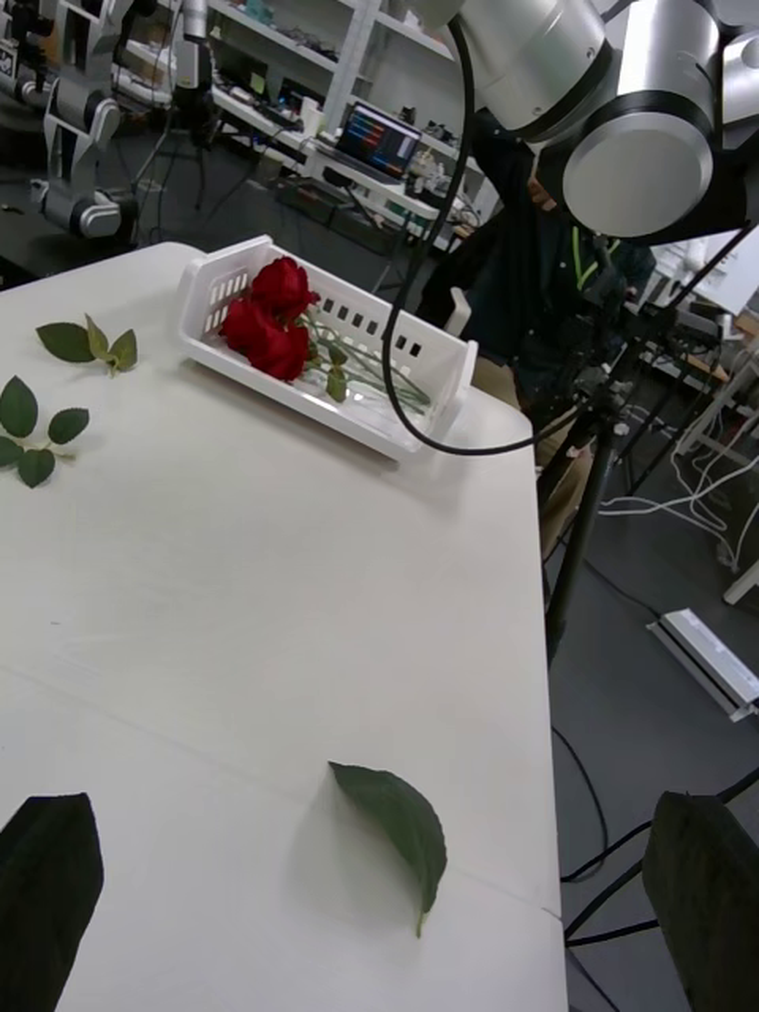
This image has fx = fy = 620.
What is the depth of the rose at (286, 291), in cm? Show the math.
True size ≈ 7.5 cm
Edges: (262, 271), (305, 308)
Size in pixels = √((305 - 262)² + (308 - 271)²) = 57 px
Depth = focal length × true size / size in pixels = 620 × 7.5 / 57 = 81.6 cm
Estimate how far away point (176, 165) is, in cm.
426.3
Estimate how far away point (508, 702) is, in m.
0.549
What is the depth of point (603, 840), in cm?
152.3
